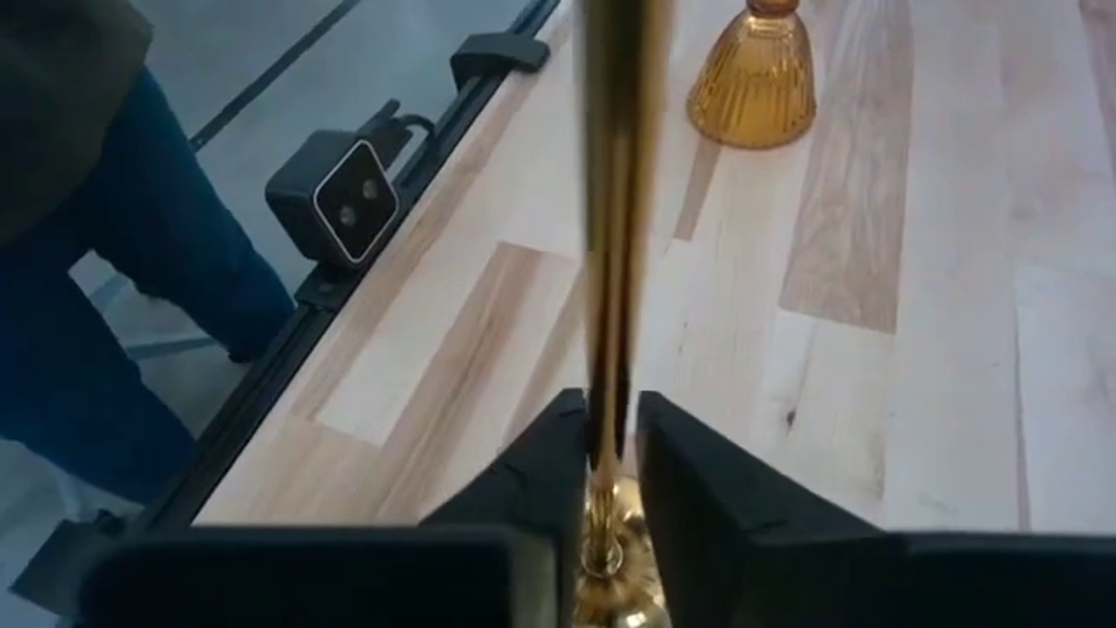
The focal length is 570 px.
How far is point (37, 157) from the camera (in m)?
0.48
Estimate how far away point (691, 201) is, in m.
0.28
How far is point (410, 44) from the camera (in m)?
1.83
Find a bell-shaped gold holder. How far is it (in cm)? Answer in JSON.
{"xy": [754, 72], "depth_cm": 28.0}
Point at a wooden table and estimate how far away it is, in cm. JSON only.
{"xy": [907, 349], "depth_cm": 22.3}
